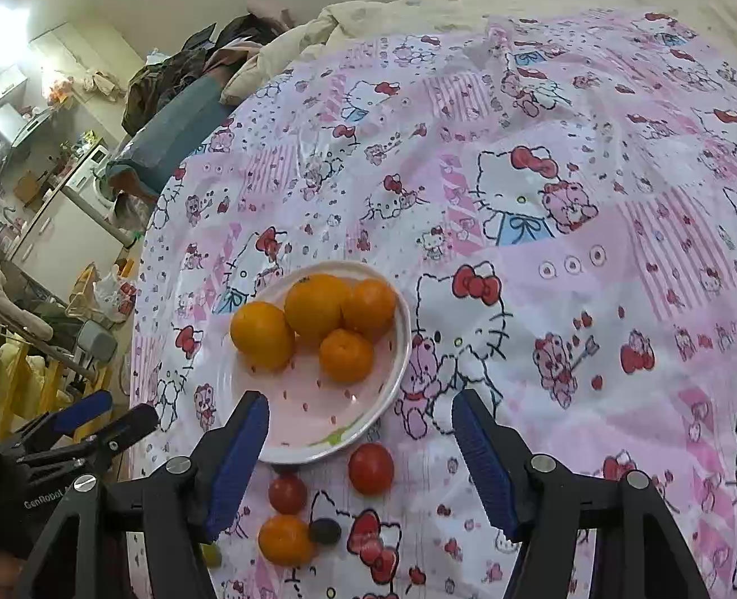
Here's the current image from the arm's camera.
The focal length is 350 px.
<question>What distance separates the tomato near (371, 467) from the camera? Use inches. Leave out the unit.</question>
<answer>8</answer>
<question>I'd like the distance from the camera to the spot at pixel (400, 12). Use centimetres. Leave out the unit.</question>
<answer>64</answer>
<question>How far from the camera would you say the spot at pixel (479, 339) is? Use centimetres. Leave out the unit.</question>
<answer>24</answer>
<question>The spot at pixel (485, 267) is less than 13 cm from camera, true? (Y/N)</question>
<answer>N</answer>
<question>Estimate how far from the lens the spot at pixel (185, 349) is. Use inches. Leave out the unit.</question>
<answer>14</answer>
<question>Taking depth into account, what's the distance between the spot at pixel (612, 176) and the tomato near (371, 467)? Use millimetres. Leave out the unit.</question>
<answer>302</answer>
